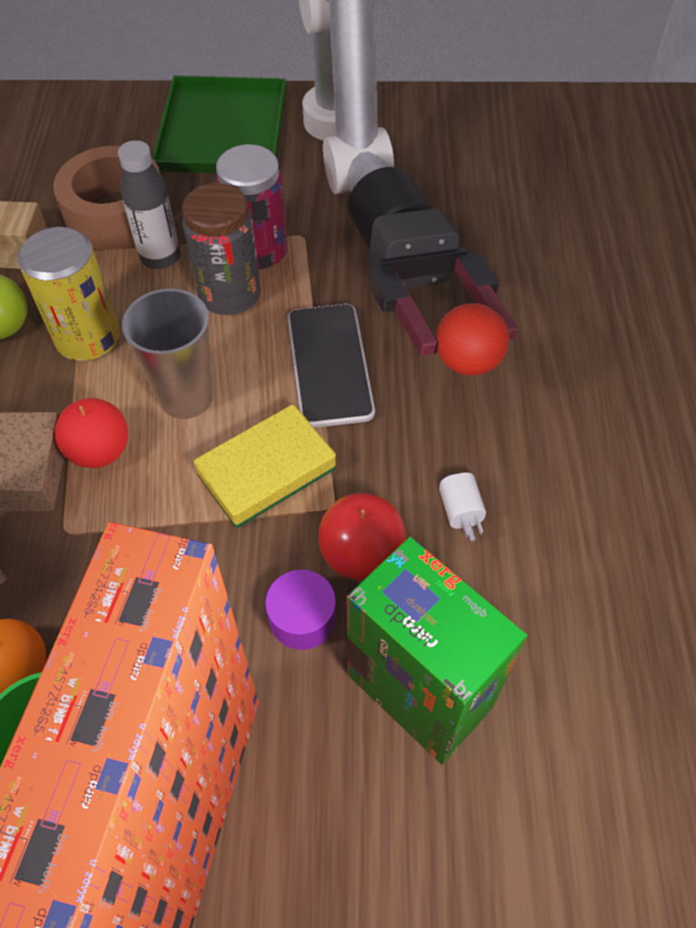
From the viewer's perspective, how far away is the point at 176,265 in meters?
0.938

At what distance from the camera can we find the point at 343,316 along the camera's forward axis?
2.912ft

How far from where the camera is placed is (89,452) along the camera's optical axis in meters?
0.760

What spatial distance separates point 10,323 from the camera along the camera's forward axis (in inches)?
33.73

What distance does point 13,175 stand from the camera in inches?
40.18

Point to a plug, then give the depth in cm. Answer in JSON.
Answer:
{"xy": [462, 502], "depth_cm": 74.9}

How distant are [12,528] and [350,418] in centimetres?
32.1

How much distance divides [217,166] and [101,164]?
198mm

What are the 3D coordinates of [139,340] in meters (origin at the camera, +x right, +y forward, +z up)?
(-0.188, 0.780, 0.111)

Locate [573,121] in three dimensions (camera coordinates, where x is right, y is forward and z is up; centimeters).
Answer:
(27.8, 107.1, 42.3)

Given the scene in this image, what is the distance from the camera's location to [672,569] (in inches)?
29.44

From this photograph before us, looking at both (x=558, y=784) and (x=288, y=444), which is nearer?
(x=558, y=784)

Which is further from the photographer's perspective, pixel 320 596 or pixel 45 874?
pixel 320 596

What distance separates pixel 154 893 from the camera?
0.480 metres

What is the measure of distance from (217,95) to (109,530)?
32.03 inches

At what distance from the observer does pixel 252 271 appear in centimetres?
86.4

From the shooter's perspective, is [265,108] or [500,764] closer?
[500,764]

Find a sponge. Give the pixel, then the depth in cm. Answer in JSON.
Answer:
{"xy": [265, 465], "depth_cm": 77.1}

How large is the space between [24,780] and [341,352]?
554mm
